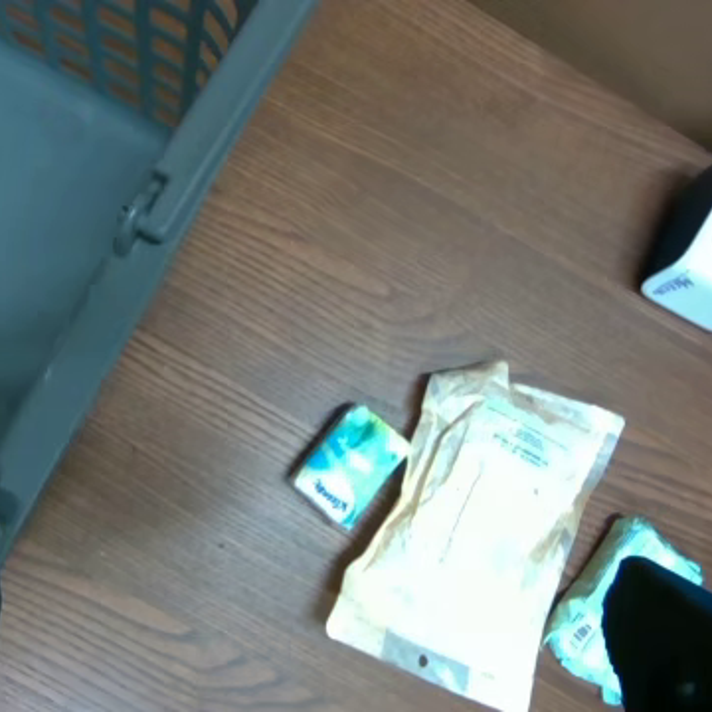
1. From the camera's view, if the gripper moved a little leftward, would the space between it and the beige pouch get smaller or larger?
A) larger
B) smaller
A
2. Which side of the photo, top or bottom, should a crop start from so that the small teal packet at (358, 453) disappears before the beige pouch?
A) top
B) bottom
A
